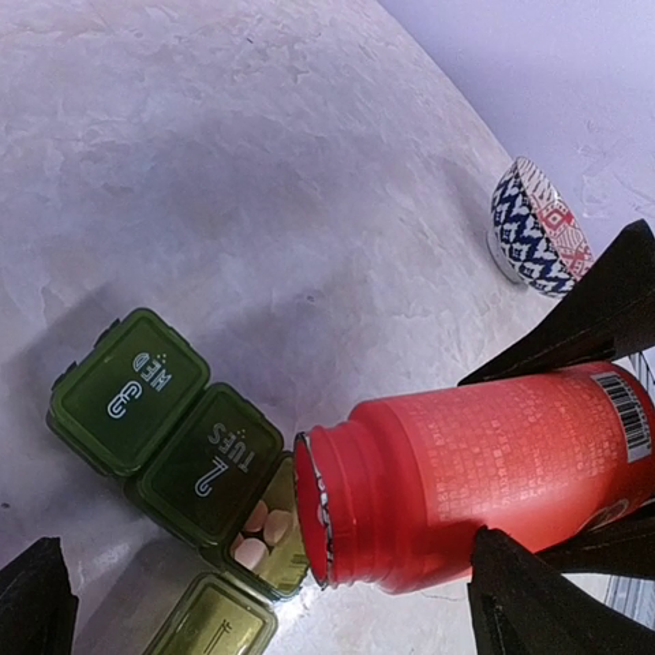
Prompt: If the camera pans steadily, which direction, left or right, keeps the red pill bottle at pixel (x=468, y=470) in view the longest?
Response: right

Prompt: To open up the sideways distance to the red pill bottle at pixel (x=468, y=470), should the arm shift left or right as seen by the wrist camera?
Response: left

